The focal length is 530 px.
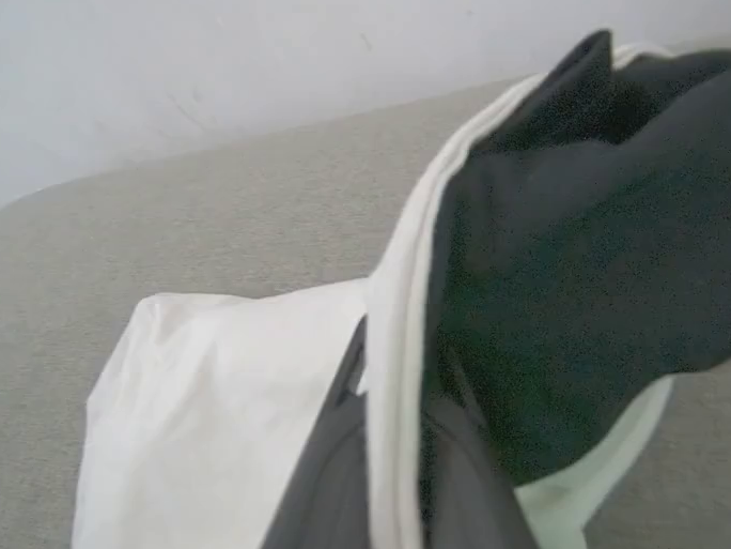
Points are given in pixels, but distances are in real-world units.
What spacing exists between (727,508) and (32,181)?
99.2cm

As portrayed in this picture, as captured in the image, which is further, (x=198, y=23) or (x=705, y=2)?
(x=198, y=23)

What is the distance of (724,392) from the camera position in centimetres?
17.2

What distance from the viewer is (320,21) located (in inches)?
20.01

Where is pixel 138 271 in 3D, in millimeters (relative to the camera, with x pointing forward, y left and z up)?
(384, 162, 2)

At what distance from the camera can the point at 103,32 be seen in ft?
1.913

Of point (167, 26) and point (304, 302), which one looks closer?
point (304, 302)

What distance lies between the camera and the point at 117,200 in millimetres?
507

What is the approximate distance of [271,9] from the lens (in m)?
0.509

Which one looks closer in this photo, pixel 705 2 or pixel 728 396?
pixel 728 396

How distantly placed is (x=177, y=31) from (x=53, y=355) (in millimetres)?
371

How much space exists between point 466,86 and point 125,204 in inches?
13.71

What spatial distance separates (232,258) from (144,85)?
16.02 inches

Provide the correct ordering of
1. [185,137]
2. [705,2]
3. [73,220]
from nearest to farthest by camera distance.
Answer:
[705,2] < [73,220] < [185,137]

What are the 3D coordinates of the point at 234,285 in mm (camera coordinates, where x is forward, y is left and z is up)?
(319, 78, -7)

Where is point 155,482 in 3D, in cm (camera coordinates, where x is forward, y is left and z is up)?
(23.3, 9.1, -9.0)

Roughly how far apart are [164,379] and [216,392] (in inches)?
1.46

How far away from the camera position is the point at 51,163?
32.25 inches

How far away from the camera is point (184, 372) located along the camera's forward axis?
10.11 inches

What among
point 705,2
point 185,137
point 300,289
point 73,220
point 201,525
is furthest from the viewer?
point 185,137

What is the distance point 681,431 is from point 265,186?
311 millimetres

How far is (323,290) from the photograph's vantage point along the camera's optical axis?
0.258 meters

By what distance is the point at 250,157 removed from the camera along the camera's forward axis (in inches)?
17.55
